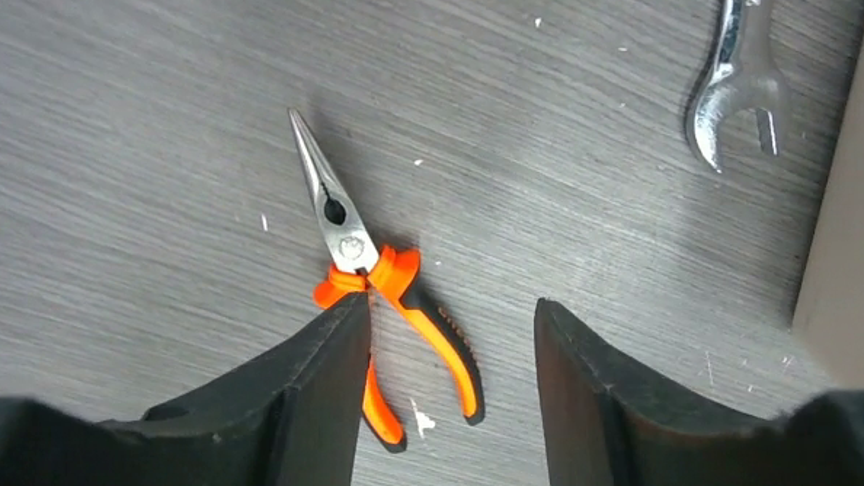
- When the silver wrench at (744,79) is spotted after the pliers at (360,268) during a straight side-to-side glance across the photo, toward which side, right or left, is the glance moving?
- Right
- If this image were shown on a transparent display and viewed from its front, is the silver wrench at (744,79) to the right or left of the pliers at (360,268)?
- Right
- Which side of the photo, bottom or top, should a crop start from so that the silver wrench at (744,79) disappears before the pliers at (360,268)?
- Top
